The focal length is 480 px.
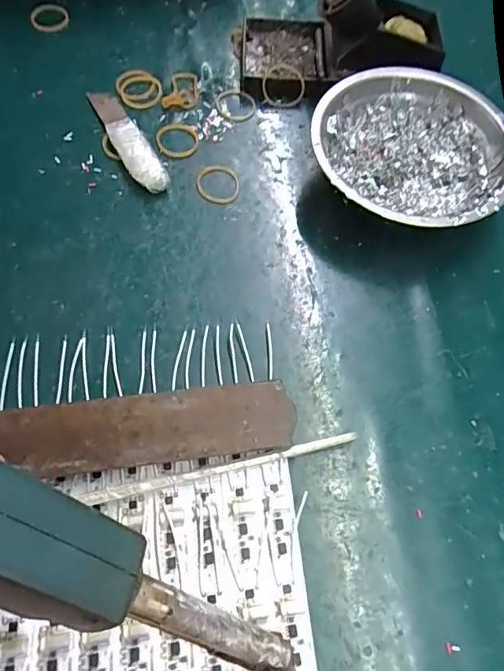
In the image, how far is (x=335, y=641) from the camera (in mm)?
223

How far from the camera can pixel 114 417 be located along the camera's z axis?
0.770ft

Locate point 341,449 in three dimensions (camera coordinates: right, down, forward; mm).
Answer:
(48, 61, 254)

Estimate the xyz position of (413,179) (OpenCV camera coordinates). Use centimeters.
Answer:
(10.5, -10.2, 30.8)

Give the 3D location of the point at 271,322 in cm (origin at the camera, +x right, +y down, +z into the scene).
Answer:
(1.1, -0.7, 27.6)

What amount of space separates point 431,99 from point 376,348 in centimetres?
17.4

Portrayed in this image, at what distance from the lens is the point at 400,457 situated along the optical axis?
254 mm

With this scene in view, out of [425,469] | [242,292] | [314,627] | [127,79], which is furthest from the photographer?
[127,79]

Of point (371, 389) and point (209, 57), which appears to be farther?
point (209, 57)

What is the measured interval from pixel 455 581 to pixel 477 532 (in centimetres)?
2.7

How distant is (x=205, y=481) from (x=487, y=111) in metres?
0.281

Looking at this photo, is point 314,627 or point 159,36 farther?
point 159,36

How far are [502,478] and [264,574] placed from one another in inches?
5.33

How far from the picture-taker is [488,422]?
0.263 metres

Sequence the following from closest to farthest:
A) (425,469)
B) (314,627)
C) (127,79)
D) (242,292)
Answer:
(314,627) → (425,469) → (242,292) → (127,79)

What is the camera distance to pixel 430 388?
27.0 cm

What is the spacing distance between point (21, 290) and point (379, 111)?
0.258 m

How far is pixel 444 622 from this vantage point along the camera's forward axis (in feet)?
0.740

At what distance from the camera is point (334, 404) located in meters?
0.264

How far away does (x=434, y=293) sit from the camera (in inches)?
11.45

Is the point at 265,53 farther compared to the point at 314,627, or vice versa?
the point at 265,53

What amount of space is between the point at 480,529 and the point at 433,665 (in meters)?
0.067

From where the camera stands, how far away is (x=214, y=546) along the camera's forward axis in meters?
0.233
